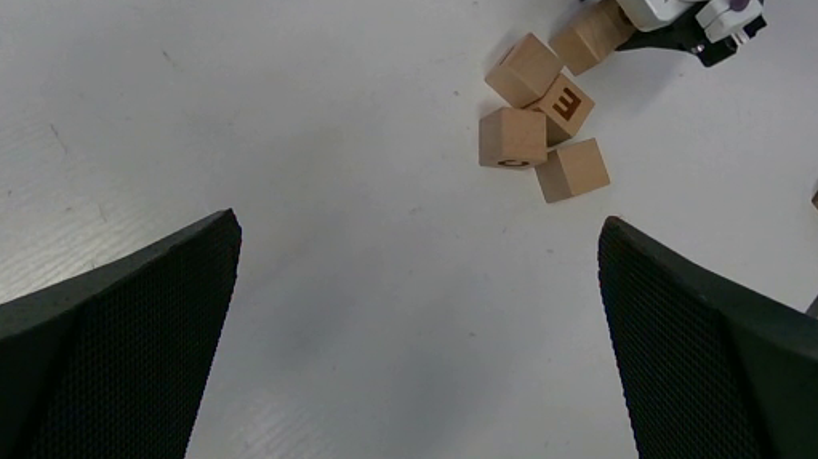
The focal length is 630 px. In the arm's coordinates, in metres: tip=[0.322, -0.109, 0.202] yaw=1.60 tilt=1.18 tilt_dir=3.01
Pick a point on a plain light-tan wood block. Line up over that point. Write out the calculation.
Plain light-tan wood block: at (575, 171)
Going straight down, the gripper lands at: (295, 277)
Error right in the image ≈ 0.154 m
Error up in the image ≈ 0.066 m
Image right, in the arm's axes = (cos(yaw), sin(yaw)) = (cos(1.60), sin(1.60)) = (-0.029, 1.000)
Image up, in the arm's axes = (-sin(yaw), cos(yaw)) = (-1.000, -0.029)
Move = error right × image right + error up × image up = 0.154 × (-0.029, 1.000) + 0.066 × (-1.000, -0.029) = (-0.070, 0.152) m
Target = tip + move = (0.322, -0.109) + (-0.070, 0.152) = (0.252, 0.043) m
Distance to move = √((-0.070)² + 0.152²) = 0.167 m
Lined up before the move (within 0.02 m)? 0.167 ≥ 0.02, so no
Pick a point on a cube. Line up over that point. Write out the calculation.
Cube: at (564, 107)
Going straight down, the gripper lands at: (295, 277)
Error right in the image ≈ 0.147 m
Error up in the image ≈ 0.105 m
Image right, in the arm's axes = (cos(yaw), sin(yaw)) = (cos(1.60), sin(1.60)) = (-0.029, 1.000)
Image up, in the arm's axes = (-sin(yaw), cos(yaw)) = (-1.000, -0.029)
Move = error right × image right + error up × image up = 0.147 × (-0.029, 1.000) + 0.105 × (-1.000, -0.029) = (-0.109, 0.144) m
Target = tip + move = (0.322, -0.109) + (-0.109, 0.144) = (0.213, 0.035) m
Distance to move = √((-0.109)² + 0.144²) = 0.181 m
Lined up before the move (within 0.02 m)? 0.181 ≥ 0.02, so no
